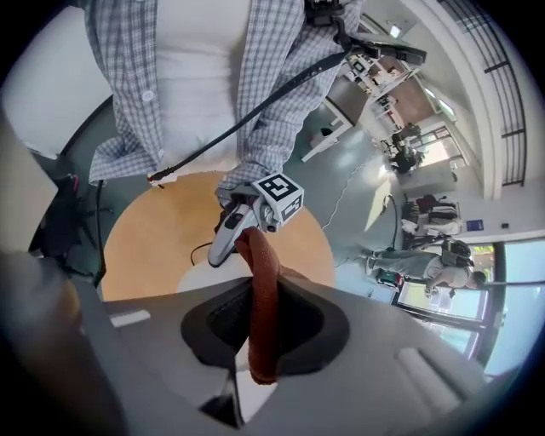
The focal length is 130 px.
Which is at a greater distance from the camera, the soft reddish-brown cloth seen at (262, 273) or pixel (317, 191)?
pixel (317, 191)

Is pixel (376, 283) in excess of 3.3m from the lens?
no

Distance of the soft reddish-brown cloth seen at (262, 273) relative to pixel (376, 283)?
2.83m

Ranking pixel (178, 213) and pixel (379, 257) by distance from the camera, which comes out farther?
pixel (379, 257)

